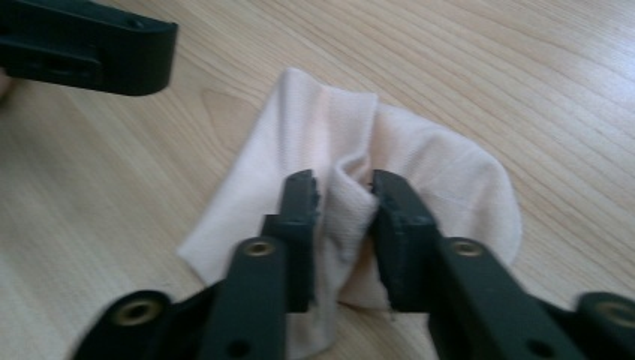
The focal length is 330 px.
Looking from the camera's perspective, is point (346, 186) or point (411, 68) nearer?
point (346, 186)

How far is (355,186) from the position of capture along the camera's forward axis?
0.089 m

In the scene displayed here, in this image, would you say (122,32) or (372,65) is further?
(372,65)

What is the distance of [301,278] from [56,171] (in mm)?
131

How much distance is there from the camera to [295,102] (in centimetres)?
11.4

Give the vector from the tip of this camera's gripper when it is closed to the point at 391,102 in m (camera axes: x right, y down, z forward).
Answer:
(0.024, -0.040, 0.029)

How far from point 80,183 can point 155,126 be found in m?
0.039

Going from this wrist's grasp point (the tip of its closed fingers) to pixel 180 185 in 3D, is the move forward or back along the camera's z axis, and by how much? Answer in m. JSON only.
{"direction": "forward", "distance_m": 0.021}

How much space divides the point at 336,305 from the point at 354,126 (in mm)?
55

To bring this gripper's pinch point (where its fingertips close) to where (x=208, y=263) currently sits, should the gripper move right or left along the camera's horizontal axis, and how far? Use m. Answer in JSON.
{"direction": "left", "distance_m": 0.043}

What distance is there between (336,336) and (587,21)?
17.9cm

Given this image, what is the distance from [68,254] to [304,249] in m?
0.108

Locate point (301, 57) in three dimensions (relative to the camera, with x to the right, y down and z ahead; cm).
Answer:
(-0.7, -5.8, 15.5)

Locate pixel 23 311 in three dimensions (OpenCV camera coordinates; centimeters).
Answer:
(-10.6, 4.8, 11.7)

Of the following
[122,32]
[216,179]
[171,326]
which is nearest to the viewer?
[171,326]

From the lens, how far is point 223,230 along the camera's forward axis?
106 mm

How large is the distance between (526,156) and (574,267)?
43 millimetres

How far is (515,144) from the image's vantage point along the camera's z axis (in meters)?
0.130

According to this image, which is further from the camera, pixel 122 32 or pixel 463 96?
pixel 463 96

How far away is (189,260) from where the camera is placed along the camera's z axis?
0.113m

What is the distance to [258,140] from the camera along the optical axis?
11.5 centimetres

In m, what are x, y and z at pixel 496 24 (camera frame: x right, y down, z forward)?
(0.086, -0.074, 0.155)

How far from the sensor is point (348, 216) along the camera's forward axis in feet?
0.292

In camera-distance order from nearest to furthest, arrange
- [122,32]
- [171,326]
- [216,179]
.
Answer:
1. [171,326]
2. [122,32]
3. [216,179]

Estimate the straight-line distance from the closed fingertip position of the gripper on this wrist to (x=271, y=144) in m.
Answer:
0.031

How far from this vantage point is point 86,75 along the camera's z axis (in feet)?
0.279

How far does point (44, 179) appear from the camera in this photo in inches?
5.47
